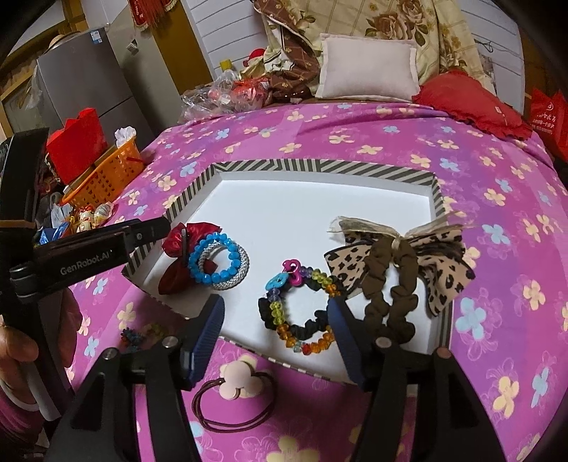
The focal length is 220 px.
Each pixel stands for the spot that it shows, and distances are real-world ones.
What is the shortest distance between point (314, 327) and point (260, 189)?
21.1cm

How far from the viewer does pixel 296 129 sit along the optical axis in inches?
15.77

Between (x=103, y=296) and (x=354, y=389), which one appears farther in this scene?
(x=103, y=296)

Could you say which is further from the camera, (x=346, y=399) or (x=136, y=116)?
(x=136, y=116)

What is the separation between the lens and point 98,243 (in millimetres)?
95

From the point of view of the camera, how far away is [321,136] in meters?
0.38

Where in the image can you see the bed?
[497,178]

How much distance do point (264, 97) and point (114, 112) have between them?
1.01m

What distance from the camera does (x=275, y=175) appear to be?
0.30 meters

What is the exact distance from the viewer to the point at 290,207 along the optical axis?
262 mm

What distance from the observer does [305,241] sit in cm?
22.3

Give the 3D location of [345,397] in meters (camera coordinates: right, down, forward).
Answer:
(0.052, 0.111, 0.121)

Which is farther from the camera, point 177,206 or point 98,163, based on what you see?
point 98,163

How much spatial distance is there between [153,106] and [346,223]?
1872 mm

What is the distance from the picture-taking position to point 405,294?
0.450 ft

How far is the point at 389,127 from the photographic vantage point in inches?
14.00

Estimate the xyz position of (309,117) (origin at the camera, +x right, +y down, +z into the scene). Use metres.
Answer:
(0.085, -0.304, 0.457)

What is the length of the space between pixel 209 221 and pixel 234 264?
10.1cm
